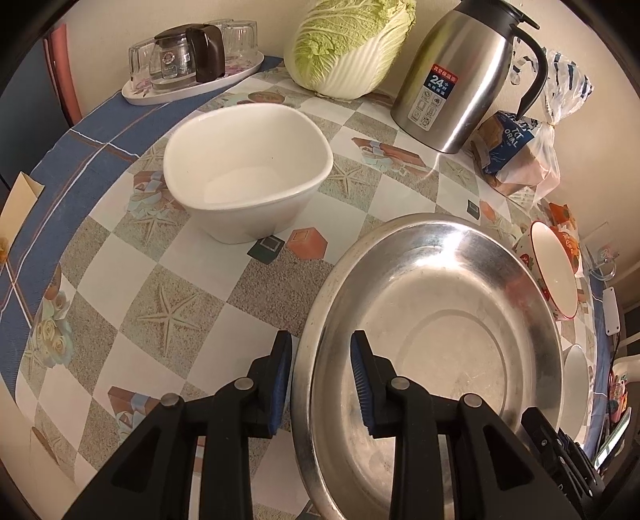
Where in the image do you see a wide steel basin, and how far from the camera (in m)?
(440, 320), 0.152 m

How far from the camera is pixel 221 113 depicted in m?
0.15

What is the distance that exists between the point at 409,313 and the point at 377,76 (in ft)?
0.98

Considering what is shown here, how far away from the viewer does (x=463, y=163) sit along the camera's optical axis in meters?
0.29

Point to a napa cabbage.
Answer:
(352,48)

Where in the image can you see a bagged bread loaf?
[516, 156]

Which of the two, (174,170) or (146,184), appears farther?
(146,184)

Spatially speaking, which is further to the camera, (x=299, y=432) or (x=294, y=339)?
(x=294, y=339)

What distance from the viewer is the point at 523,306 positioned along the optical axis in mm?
154

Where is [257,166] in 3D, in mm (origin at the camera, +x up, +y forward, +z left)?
(99, 204, 56)

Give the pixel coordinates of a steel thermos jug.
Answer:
(460, 80)

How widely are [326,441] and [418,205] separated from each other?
21.8cm

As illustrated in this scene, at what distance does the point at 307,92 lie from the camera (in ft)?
0.93

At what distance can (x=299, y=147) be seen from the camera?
6.64 inches

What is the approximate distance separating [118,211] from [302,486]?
0.26 meters

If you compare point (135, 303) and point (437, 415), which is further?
point (135, 303)

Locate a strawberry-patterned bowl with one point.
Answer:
[556, 272]

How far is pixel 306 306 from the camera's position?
166mm

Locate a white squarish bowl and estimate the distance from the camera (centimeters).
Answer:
(248, 172), 19.9 centimeters

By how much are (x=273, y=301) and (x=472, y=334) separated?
0.15 metres

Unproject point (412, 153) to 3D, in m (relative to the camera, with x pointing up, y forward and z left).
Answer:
(0.151, 0.264, -0.117)

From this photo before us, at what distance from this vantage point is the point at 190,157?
0.15 m

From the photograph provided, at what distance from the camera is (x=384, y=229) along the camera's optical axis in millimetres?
136
